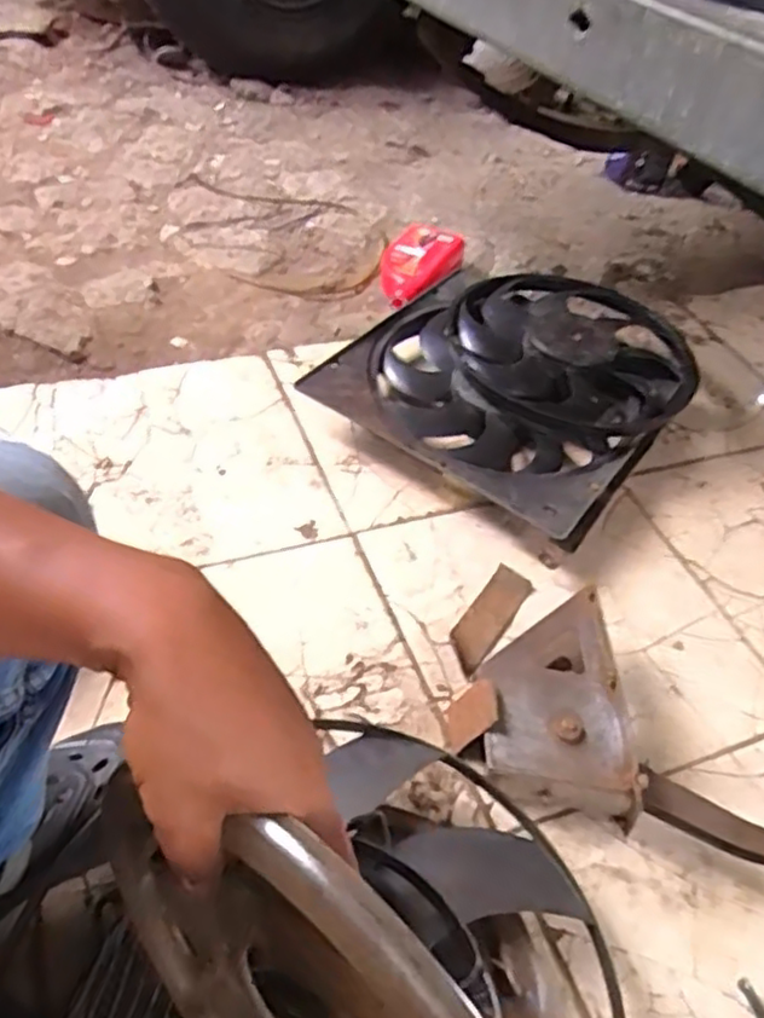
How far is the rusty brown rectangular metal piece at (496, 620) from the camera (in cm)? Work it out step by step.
Endpoints: (521, 575), (458, 660)
Real size ≈ 12.7 cm
Size in pixels = √((521 - 458)² + (660 - 575)²) = 106 px
Focal length ≈ 780 px
Depth = focal length × real size / size in pixels = 780 × 12.7 / 106 = 93.5 cm
